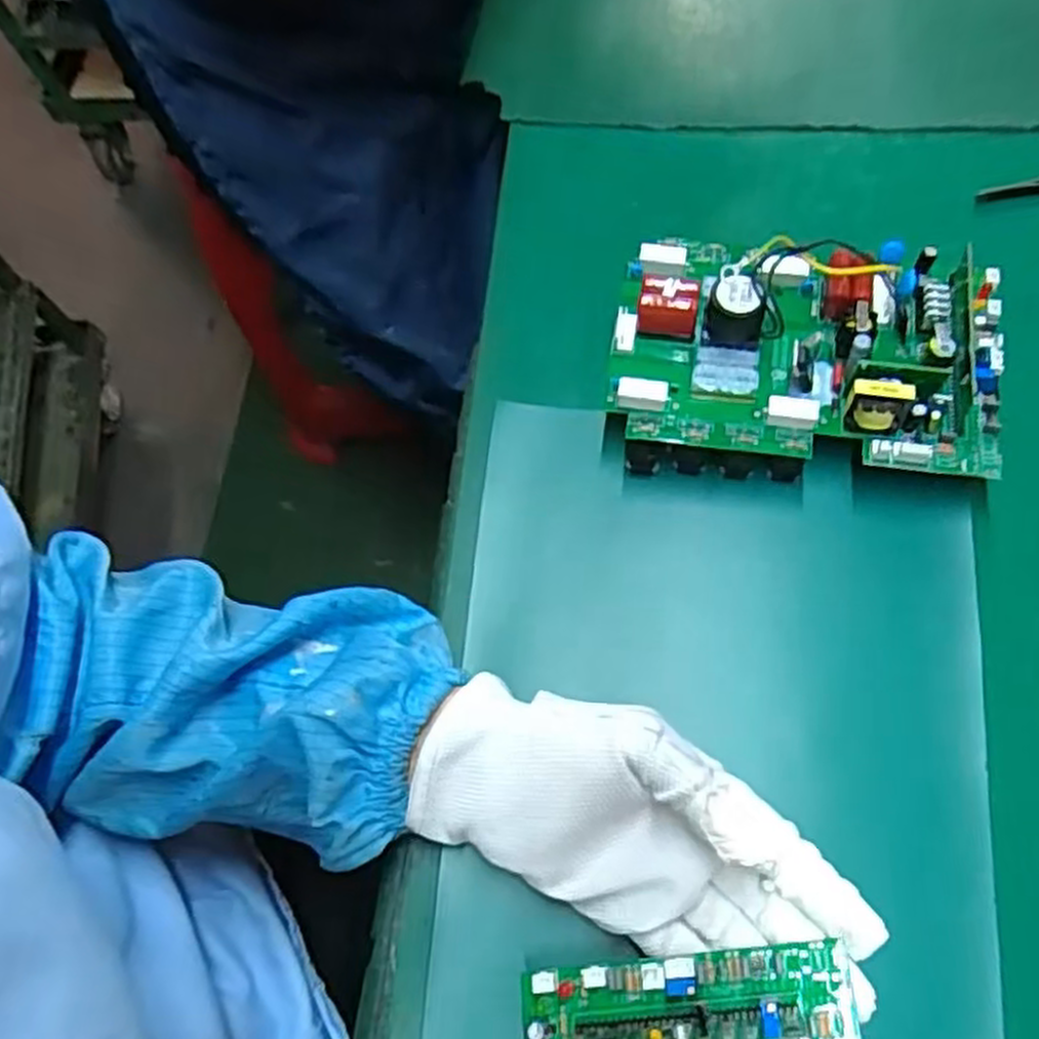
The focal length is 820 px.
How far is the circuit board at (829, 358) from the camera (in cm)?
38.2
